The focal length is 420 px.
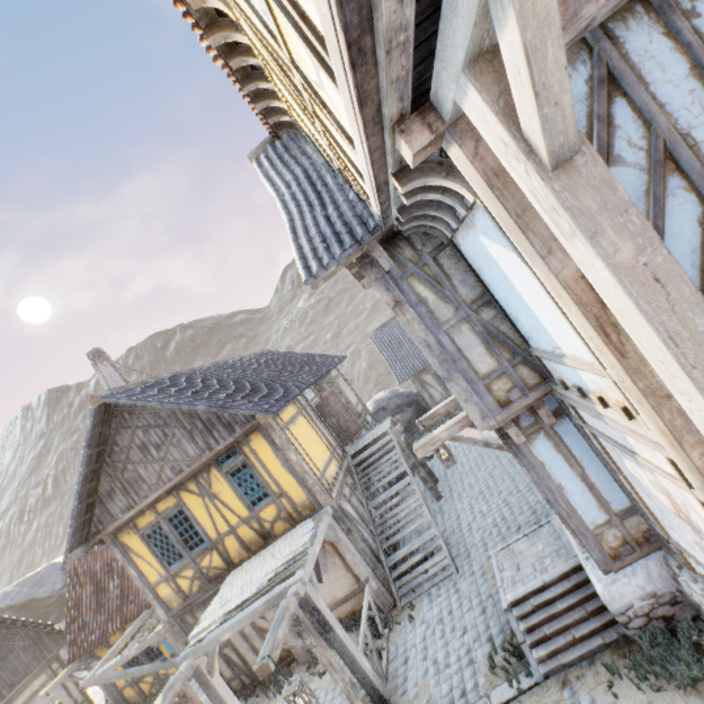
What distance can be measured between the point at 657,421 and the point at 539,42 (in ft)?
7.27

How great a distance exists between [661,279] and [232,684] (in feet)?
49.3

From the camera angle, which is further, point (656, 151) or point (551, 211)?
point (656, 151)

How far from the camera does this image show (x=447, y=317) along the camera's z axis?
18.3 feet

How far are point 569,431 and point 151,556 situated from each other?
459 inches

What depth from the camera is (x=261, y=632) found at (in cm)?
1210

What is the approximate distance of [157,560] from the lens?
480 inches

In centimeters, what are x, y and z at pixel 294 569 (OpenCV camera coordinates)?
(-117, 450, 898)

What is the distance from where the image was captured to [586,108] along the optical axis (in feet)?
8.73

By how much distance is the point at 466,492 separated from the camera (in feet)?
45.3

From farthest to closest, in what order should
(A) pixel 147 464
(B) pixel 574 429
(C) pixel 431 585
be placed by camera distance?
(A) pixel 147 464
(C) pixel 431 585
(B) pixel 574 429

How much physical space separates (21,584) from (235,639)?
3338cm

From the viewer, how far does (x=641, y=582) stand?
5.98 meters

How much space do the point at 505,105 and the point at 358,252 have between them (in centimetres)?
355

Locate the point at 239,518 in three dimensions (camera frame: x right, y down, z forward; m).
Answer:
(-3.04, 4.51, 11.80)

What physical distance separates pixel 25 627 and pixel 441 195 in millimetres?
25249

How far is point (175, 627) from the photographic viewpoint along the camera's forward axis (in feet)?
40.6

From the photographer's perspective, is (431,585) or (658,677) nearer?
(658,677)

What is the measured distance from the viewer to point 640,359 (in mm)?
2419

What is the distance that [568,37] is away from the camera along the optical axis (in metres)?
2.34

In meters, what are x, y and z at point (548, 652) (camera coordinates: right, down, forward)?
(3.17, 4.80, 6.78)

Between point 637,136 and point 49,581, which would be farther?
point 49,581

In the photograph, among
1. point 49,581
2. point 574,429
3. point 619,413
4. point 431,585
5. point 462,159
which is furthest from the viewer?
point 49,581
